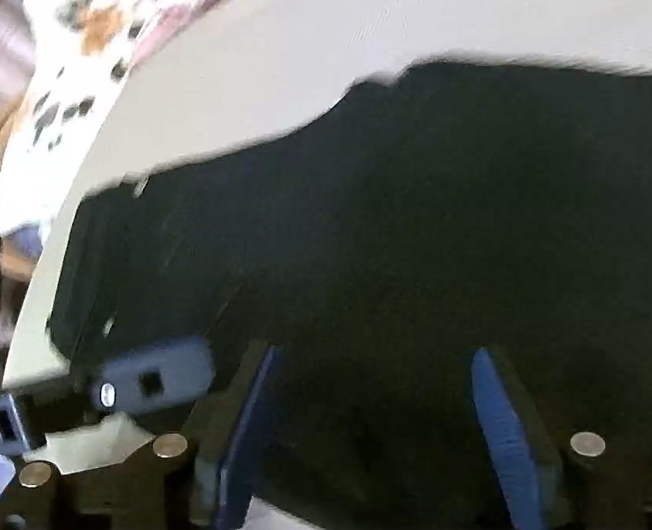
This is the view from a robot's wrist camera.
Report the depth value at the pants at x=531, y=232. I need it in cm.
18.3 cm
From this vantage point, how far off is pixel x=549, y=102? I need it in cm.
19.6 cm
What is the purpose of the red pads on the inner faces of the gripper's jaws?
The pads on the jaws are blue rather than red, and they appear to be intended for gripping objects.
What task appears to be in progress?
A gripper appears to be handling a garment laid out on a flat surface, possibly to fold it.
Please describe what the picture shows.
The picture shows a dark piece of fabric spread on a pale surface, with black and blue gripper parts in the foreground and a patterned white cloth in the upper left corner.
